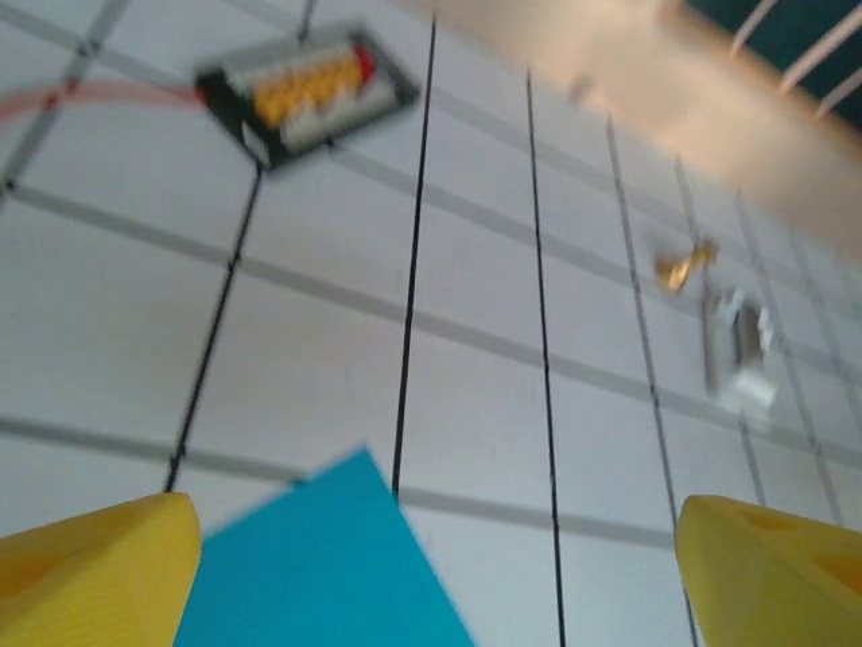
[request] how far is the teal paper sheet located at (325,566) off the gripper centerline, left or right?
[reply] Left by 5 centimeters.
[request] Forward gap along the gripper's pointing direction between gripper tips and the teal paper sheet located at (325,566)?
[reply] 9 centimeters.
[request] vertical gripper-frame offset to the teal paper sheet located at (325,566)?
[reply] Down by 12 centimeters.
